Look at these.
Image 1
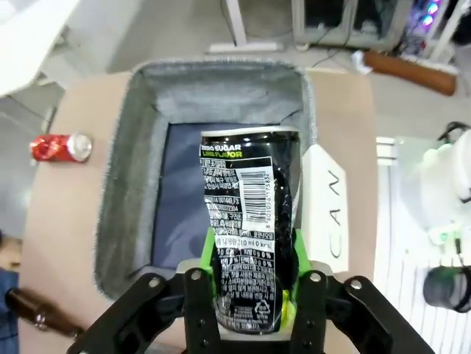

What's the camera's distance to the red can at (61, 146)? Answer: 37.6 cm
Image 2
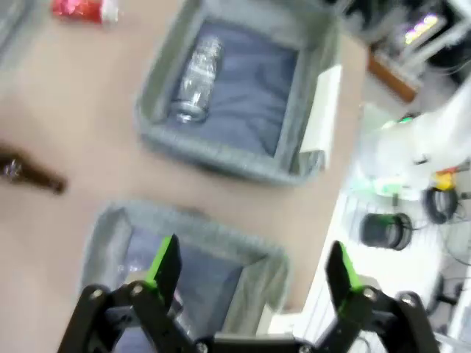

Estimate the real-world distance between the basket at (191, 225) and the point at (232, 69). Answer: 25.5 cm
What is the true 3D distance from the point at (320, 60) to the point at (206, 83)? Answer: 18.8 cm
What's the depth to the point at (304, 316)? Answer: 51.4 cm
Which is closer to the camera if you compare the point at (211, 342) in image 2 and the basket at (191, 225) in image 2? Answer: The point at (211, 342) in image 2
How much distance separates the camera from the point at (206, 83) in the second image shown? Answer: 34.4 cm
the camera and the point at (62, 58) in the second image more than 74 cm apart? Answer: No
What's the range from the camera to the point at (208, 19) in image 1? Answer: 156.0 cm
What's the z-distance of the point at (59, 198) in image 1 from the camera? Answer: 39.3 cm
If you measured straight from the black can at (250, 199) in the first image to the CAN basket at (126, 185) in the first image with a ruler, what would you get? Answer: 24.9 cm
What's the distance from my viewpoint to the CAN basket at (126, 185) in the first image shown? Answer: 32.2 cm
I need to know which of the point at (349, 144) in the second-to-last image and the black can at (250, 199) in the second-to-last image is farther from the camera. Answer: The point at (349, 144) in the second-to-last image
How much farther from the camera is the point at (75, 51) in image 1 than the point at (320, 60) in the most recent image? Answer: 86.5 cm
